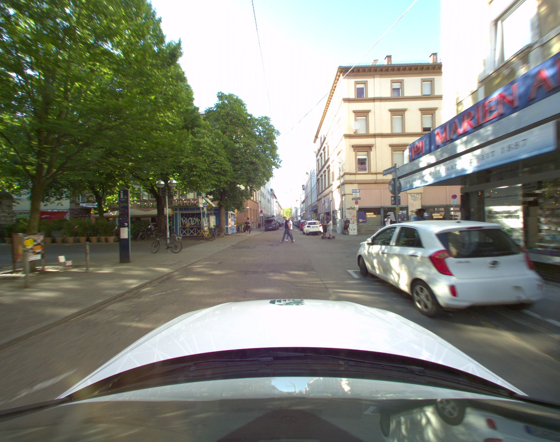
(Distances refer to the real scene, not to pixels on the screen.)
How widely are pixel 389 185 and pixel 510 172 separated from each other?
4530 millimetres

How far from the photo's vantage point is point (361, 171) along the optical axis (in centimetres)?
2073

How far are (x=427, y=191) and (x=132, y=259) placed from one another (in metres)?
23.7

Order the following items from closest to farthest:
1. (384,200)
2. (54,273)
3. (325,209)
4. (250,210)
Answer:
(54,273) < (384,200) < (325,209) < (250,210)

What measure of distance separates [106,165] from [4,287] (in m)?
4.27

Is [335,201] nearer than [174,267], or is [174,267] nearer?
[174,267]

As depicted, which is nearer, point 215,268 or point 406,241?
point 406,241

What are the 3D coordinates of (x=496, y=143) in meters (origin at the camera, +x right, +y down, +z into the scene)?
(4.18, -1.48, 4.12)

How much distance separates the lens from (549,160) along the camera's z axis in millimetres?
5918

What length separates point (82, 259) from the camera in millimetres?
9456

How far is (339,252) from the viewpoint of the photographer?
9606 millimetres

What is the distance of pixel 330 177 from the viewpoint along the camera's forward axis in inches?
1082

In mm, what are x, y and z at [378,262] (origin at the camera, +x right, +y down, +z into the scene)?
(2145, 965, 4771)

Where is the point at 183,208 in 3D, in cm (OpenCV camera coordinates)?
(-993, -112, 2065)

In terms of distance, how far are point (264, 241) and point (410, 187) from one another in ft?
34.1

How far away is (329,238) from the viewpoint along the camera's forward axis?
55.2ft

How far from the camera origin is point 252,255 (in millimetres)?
9216

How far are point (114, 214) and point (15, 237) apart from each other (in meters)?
24.2

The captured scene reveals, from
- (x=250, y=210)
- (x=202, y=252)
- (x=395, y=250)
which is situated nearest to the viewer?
(x=395, y=250)

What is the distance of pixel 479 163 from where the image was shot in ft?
14.8

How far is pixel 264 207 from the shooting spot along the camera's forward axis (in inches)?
2108

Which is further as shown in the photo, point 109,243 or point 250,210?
point 250,210

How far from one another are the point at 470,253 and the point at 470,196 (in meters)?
5.13
